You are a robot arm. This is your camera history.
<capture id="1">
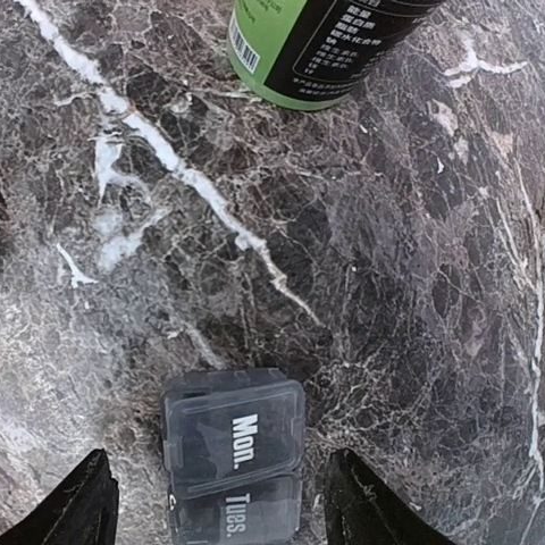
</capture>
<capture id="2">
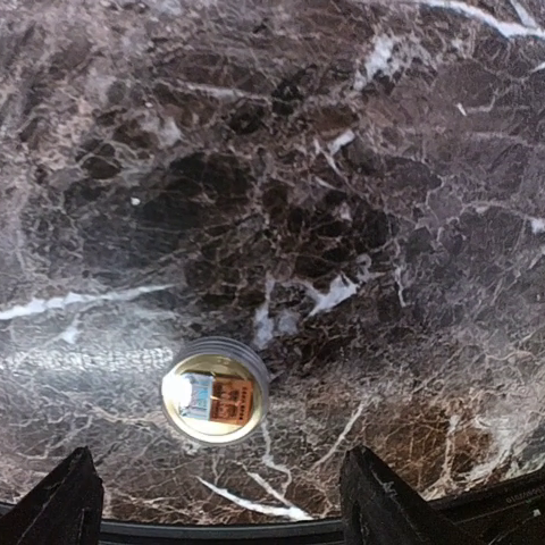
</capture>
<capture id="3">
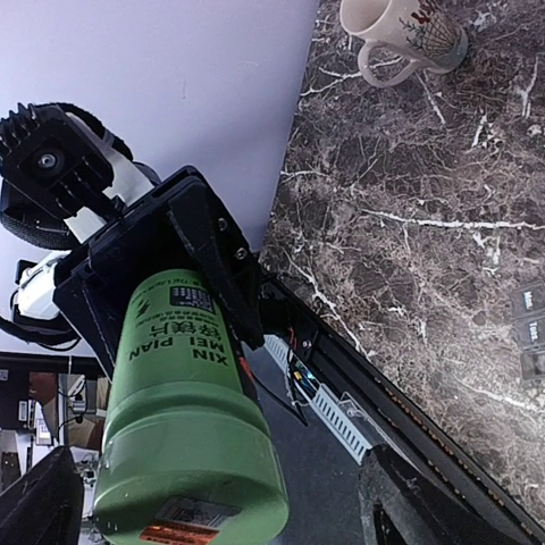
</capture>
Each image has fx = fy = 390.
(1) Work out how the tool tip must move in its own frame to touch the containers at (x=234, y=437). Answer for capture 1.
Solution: right 0.3 centimeters, then up 1.0 centimeters, then forward 0.3 centimeters
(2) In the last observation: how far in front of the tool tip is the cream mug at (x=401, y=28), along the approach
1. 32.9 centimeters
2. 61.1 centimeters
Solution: 1
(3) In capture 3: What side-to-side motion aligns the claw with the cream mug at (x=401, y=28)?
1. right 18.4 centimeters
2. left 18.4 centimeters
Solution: 1
